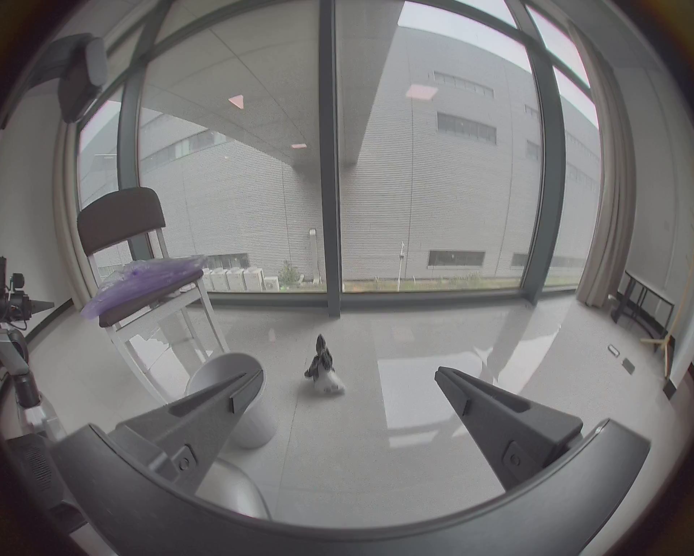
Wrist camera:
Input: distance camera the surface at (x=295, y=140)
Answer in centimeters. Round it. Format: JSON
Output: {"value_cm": 78}
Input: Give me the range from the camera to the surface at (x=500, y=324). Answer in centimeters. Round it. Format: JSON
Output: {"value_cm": 86}
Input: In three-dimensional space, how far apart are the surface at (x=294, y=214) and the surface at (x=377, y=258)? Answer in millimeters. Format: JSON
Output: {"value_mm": 500}
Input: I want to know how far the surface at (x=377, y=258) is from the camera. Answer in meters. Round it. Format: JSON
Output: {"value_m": 1.01}
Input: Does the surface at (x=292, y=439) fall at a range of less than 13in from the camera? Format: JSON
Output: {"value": false}
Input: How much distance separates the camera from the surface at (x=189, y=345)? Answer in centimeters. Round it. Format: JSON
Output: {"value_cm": 76}
